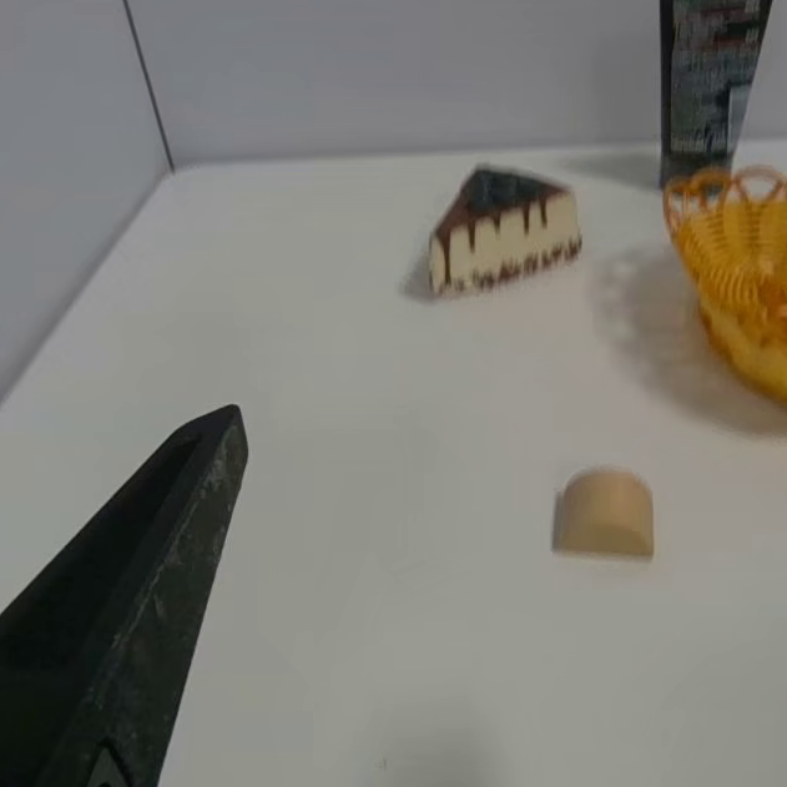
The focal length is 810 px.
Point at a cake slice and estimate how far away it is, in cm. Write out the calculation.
Pixel: (503, 231)
Edge pixels: (489, 168), (508, 281)
Size in pixels = √((508 − 489)² + (281 − 168)²) = 115 px
Real size ≈ 6.6 cm
Distance from the camera = focal length × real size ÷ size in pixels = 810 × 6.6 ÷ 115 = 46.5 cm
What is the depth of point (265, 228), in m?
0.54
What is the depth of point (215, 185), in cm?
60.4
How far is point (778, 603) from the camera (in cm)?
28.9
